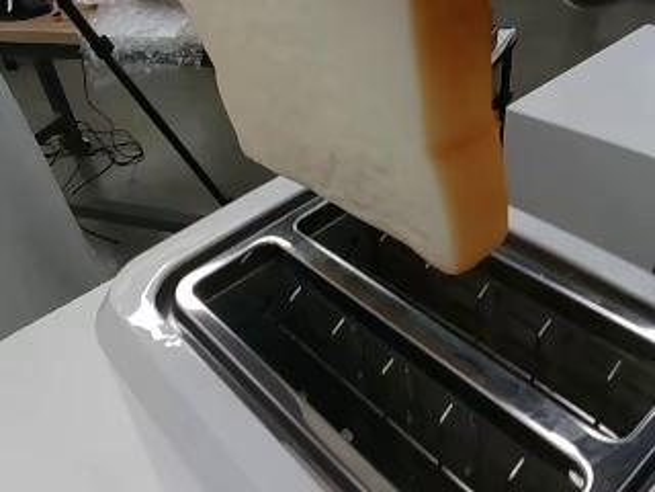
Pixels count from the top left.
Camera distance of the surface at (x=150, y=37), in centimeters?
117.3 cm
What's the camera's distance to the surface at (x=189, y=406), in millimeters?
184 mm
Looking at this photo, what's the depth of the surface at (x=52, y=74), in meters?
2.100 m
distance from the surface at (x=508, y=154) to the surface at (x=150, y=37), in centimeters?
78.8 cm
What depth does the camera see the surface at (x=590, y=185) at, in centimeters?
127.8 cm
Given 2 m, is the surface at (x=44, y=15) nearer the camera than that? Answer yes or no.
Yes
